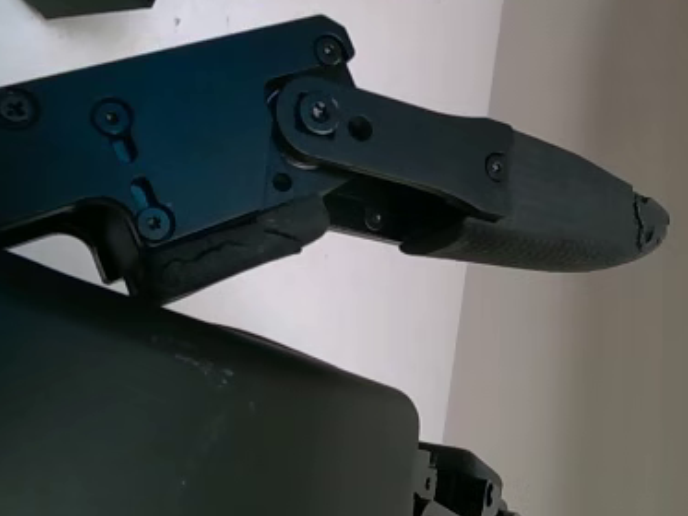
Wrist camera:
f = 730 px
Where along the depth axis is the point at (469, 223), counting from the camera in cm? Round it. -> 10 cm
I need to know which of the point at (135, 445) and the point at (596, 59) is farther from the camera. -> the point at (596, 59)
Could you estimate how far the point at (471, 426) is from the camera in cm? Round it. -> 65 cm
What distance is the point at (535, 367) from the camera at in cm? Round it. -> 65 cm
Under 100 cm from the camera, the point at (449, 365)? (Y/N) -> Y
